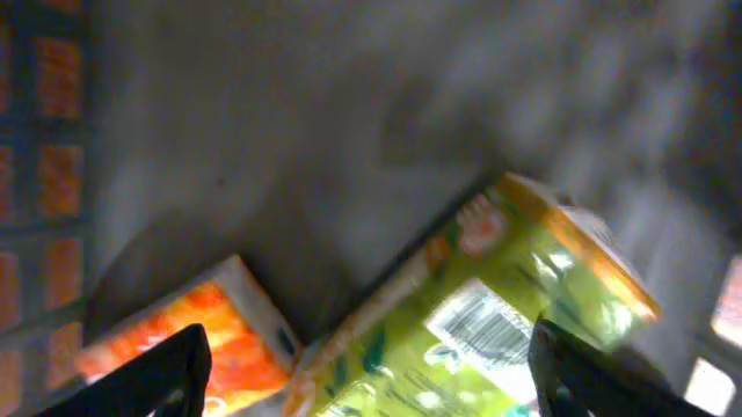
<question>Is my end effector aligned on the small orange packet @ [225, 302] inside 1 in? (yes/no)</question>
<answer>no</answer>
